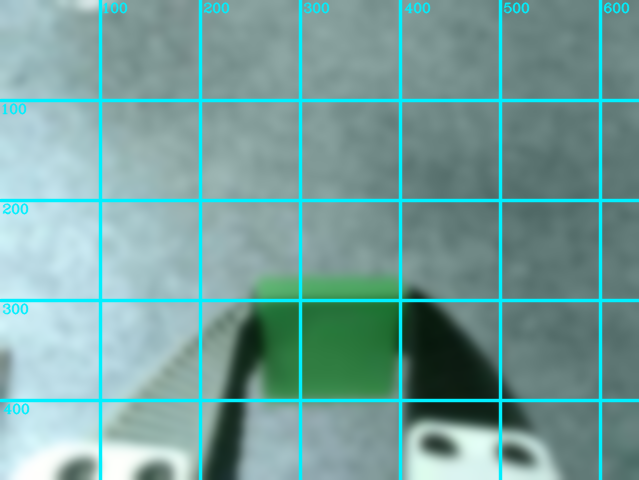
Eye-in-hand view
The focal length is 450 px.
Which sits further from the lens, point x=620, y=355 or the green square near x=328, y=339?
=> Point x=620, y=355 sits farther back.
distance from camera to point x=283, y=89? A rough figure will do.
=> I'd say 0.23m.
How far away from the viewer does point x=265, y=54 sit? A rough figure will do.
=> I'd estimate 0.24m.
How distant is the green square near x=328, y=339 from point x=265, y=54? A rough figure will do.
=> I get 0.17m.
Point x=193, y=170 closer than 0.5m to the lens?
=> Yep
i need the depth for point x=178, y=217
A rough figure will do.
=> I'd say 0.24m.
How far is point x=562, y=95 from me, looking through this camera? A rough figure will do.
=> Its depth is about 0.22m.
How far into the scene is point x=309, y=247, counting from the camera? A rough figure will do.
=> That's 0.23m.
